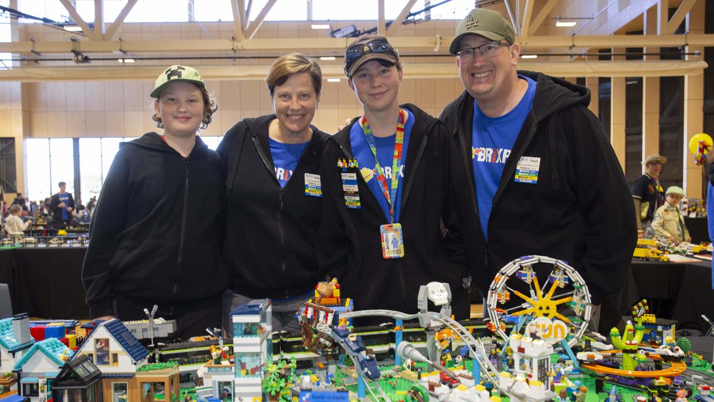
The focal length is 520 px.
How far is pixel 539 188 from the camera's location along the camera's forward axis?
252cm

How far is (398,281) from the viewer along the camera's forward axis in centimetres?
258

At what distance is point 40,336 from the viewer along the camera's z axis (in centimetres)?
207

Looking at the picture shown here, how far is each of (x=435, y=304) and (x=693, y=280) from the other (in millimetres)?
5312

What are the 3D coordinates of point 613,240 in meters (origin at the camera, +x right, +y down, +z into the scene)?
(1.20, 0.19, 2.42)

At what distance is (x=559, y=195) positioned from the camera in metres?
2.53

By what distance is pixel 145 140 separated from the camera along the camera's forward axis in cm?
277

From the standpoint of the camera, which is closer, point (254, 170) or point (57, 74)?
point (254, 170)

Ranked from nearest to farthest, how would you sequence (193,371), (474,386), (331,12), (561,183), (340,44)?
1. (474,386)
2. (193,371)
3. (561,183)
4. (340,44)
5. (331,12)

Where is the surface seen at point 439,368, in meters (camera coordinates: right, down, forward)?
(0.29, 0.59, 1.82)

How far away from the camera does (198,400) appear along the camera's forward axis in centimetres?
174

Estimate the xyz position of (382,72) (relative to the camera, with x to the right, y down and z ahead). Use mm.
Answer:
(126, -640, 2574)

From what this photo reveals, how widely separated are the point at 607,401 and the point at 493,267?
0.86m

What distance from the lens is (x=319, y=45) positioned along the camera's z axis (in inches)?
468

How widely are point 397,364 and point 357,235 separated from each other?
0.76 m

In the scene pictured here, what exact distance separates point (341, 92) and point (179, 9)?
7164 millimetres

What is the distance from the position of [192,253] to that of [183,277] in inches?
5.1

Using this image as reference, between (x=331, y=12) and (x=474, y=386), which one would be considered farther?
(x=331, y=12)

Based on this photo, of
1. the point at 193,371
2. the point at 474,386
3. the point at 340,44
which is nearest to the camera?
the point at 474,386

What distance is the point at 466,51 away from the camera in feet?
8.53

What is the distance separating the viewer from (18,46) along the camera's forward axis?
12859mm

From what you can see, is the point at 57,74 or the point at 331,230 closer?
the point at 331,230

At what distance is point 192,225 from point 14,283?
641 centimetres
